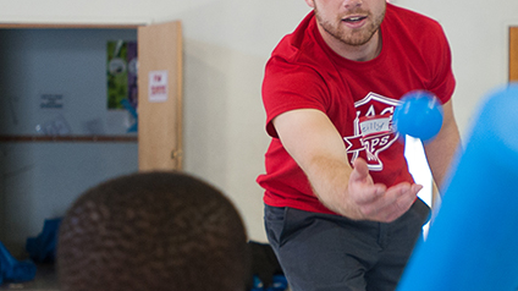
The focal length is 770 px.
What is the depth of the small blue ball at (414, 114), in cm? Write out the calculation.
Opposite edges: (422, 91), (422, 142)
Physical span ≈ 7.1 cm
Span in the image = 142 - 91 = 51 px
Distance from the camera = focal length × physical span / span in the image = 770 × 7.1 / 51 = 107.2 cm
